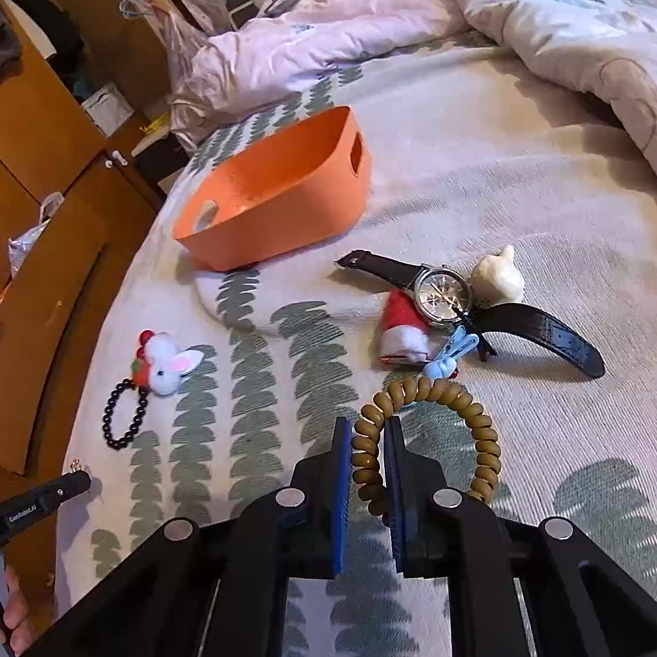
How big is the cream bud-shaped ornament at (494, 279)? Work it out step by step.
Physical span: about 2.9 cm
Edges: (487, 255), (502, 304)
Span in pixels = sqrt((502 - 487)^2 + (304 - 255)^2) = 51 px
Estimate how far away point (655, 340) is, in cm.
16.1
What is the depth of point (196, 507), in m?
0.220
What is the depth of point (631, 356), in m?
0.164
